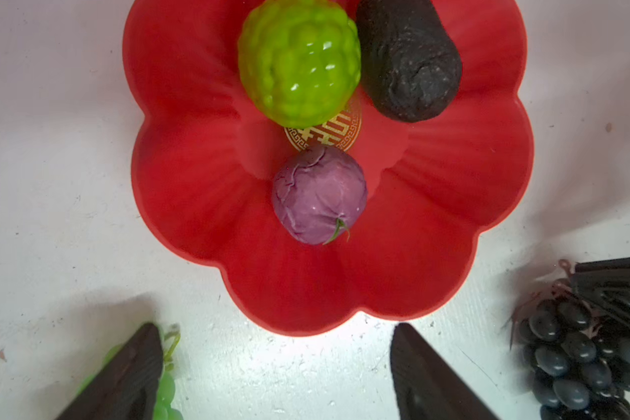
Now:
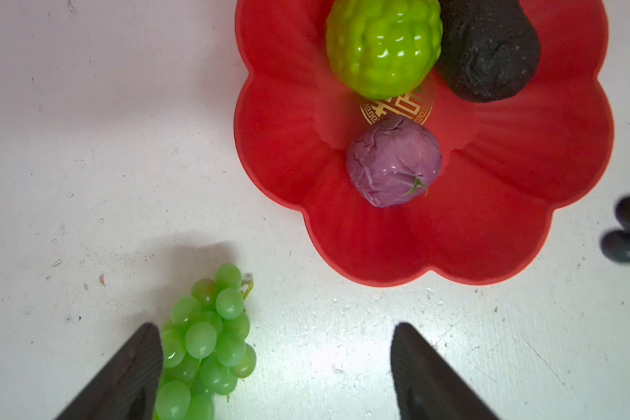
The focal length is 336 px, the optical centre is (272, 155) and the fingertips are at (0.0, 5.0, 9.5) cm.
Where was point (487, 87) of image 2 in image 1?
[410, 109]
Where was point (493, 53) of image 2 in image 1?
[414, 75]
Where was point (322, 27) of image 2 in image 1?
[232, 48]
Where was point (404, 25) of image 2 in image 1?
[314, 56]
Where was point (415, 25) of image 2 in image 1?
[327, 54]
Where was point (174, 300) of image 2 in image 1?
[91, 365]
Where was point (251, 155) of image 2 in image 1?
[156, 207]
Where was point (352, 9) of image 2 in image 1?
[258, 36]
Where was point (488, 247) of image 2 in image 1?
[418, 277]
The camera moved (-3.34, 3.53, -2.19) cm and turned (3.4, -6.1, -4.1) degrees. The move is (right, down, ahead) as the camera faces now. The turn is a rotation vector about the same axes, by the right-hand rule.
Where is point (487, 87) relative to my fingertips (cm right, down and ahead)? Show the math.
Match in image 1: (410, 109)
Lens distortion: small
Corrected for the turn = (410, 109) rotated by (-3.4, 6.1, 4.1) degrees = (455, 139)
Disparity in y = 139 − 87 = 52 px
Pixels from centre = 139 − 155 = -16 px
Depth = (focal length × move down − pixels from centre × move ahead) / disparity = (336 × 3.53 − (-16) × (-2.19)) / 52 = (1186.08 − 35.04) / 52 = 1151.04 / 52 = 22.1 cm
Right of the camera ≈ 14.2 cm
Down from the camera ≈ -4.2 cm
From the fingertips = (right, down, depth) − fingertips = (14.2, -4.2, 22.1) − (0.0, 5.0, 9.5) = (14.2, -9.2, 12.6) cm
Between the fingers? no
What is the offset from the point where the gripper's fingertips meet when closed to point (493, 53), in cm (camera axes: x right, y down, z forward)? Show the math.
Match in image 1: (414, 75)
Lens distortion: small
Corrected for the turn = (414, 75) rotated by (-3.4, 6.1, 4.1) degrees = (461, 104)
Disparity in y = 104 − 53 = 51 px
Pixels from centre = 104 − 155 = -51 px
Depth = (focal length × move down − pixels from centre × move ahead) / disparity = (336 × 3.53 − (-51) × (-2.19)) / 51 = (1186.08 − 111.69) / 51 = 1074.39 / 51 = 21.1 cm
Right of the camera ≈ 13.9 cm
Down from the camera ≈ -6.0 cm
From the fingertips = (right, down, depth) − fingertips = (13.9, -6.0, 21.1) − (0.0, 5.0, 9.5) = (13.9, -11.0, 11.6) cm
Between the fingers? no
